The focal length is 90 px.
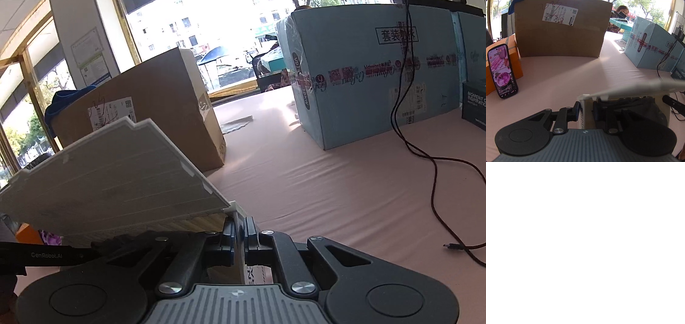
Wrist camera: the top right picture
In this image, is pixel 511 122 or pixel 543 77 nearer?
pixel 511 122

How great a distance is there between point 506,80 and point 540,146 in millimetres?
296

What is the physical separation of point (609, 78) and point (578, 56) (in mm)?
195

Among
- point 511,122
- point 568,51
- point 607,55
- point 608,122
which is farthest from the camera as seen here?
point 607,55

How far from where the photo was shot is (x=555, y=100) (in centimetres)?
27.0

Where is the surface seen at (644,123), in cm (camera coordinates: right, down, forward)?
(4.9, 3.5, 6.0)

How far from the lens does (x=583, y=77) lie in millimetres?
360

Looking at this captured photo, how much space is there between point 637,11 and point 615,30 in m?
3.250

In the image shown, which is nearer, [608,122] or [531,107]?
[608,122]

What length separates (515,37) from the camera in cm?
31.7

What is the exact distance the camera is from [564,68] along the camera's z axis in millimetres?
383

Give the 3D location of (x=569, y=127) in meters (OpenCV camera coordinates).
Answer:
(-0.043, 0.119, 0.219)

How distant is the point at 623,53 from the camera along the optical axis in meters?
0.606

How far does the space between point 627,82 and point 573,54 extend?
0.289 meters

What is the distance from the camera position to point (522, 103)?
238 mm

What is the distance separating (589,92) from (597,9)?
13.05 inches

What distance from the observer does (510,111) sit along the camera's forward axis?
20.6 cm

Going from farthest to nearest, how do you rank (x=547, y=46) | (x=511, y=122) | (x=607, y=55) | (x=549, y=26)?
(x=607, y=55) → (x=547, y=46) → (x=549, y=26) → (x=511, y=122)

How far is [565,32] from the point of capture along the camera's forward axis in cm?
35.3

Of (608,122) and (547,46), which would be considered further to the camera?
(547,46)

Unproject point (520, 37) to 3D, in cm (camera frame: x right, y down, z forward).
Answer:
(-30.2, -20.2, 31.8)

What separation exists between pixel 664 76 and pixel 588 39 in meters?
0.612

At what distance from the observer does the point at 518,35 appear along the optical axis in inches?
12.15
